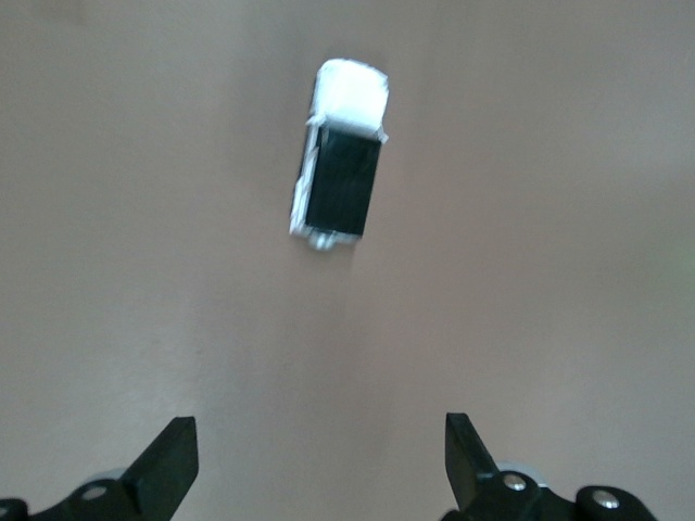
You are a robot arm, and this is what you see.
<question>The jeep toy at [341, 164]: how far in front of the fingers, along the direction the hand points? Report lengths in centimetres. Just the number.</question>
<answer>14.8</answer>
